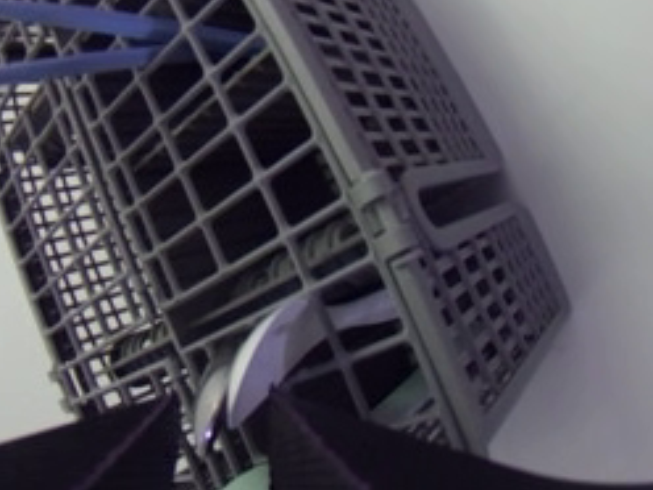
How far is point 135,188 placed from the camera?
15.8 centimetres

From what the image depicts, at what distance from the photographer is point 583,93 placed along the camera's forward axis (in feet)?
0.658

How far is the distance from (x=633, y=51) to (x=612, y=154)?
3.8 cm

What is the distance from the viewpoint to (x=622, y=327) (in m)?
0.206

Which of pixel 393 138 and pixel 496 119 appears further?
pixel 496 119

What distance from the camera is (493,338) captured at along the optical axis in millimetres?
147

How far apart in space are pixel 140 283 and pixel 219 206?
3.7cm

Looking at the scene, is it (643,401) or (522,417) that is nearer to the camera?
(643,401)

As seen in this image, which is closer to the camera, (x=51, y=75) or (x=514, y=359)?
(x=51, y=75)

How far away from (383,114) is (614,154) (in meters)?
0.103

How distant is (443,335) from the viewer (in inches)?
4.66

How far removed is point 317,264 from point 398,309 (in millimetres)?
23

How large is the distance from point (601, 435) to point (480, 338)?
11.8cm

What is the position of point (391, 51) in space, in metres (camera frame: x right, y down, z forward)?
(0.021, -0.059, 0.178)

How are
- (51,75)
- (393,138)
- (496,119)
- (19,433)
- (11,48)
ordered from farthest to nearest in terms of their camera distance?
(19,433) > (496,119) > (11,48) > (393,138) > (51,75)

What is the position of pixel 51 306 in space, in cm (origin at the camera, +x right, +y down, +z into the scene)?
(-9.9, 2.3, 20.0)

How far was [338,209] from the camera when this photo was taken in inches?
5.03

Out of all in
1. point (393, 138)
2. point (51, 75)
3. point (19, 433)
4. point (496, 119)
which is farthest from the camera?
point (19, 433)

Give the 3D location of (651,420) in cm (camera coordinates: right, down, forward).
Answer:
(13.0, 6.6, 20.3)

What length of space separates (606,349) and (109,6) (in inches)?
8.21

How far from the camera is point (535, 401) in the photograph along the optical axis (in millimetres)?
230

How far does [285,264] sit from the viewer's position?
140 millimetres

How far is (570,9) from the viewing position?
19.6cm
